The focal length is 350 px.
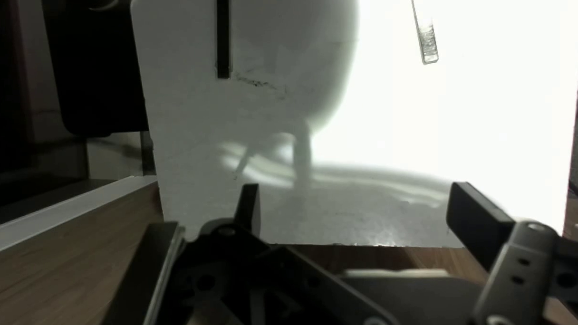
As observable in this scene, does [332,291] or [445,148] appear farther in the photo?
[445,148]

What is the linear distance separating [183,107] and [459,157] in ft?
0.68

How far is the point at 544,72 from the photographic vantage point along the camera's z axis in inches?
8.46

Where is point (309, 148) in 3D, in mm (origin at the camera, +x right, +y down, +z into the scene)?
(15, -11, 259)

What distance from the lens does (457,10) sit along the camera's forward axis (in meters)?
0.22

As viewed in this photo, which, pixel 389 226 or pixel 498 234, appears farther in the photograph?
pixel 389 226

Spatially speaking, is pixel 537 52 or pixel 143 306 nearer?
pixel 143 306

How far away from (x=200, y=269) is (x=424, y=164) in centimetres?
18.2

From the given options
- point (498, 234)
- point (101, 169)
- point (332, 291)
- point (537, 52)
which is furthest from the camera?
point (101, 169)

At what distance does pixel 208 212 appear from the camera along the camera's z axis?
29.0 centimetres

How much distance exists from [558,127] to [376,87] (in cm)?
11.7

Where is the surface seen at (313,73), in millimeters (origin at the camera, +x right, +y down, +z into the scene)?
(17, -63, 247)

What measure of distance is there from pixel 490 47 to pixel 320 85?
0.363 feet

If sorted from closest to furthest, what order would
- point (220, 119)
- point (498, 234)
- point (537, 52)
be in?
point (498, 234) < point (537, 52) < point (220, 119)

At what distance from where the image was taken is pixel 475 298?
0.08 m

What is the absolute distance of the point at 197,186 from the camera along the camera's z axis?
0.29 meters

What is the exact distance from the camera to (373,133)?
246 millimetres

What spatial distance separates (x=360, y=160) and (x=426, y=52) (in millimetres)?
84

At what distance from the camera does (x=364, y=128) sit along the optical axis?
24.7 cm

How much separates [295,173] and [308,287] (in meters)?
0.18

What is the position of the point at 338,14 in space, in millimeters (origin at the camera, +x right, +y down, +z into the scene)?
(33, -101, 236)

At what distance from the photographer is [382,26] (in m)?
0.23

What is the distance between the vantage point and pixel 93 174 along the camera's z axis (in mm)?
1246
